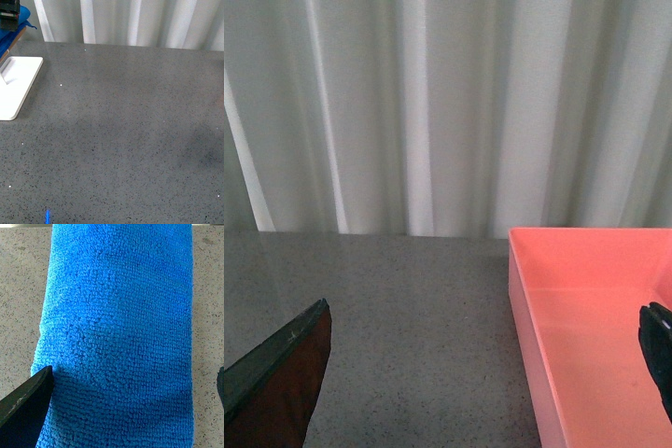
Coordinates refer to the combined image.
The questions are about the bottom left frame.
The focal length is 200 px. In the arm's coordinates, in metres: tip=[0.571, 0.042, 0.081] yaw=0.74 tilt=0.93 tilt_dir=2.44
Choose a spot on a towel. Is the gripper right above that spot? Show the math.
Towel: at (115, 323)
Going straight down, the gripper lands at: (132, 374)
Offset right in the image ≈ -0.007 m
Offset up in the image ≈ 0.022 m
Image right, in the arm's axes = (cos(yaw), sin(yaw)) = (cos(0.74), sin(0.74)) = (0.738, 0.674)
Image up, in the arm's axes = (-sin(yaw), cos(yaw)) = (-0.674, 0.738)
Move = offset right × image right + offset up × image up = -0.007 × (0.738, 0.674) + 0.022 × (-0.674, 0.738) = (-0.020, 0.012) m
Target = tip + move = (0.571, 0.042) + (-0.020, 0.012) = (0.551, 0.054) m
Distance to move = √((-0.020)² + 0.012²) = 0.023 m
Lined up (within 0.02 m)? 0.023 ≥ 0.02, so no
